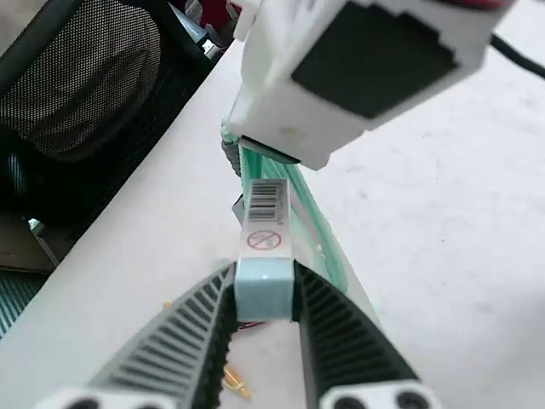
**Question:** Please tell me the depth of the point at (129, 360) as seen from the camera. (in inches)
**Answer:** Looks like 3.4 in.

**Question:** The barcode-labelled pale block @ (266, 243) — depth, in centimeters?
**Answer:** About 13.3 cm from the camera.

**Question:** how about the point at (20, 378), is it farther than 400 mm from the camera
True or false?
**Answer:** True.

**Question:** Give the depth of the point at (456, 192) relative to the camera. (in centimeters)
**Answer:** I'd estimate 34.6 cm.

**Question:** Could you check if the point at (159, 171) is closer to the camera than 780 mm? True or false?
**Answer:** True.

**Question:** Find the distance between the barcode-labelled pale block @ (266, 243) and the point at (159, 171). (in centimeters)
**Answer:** Around 44.2 cm, point to point.

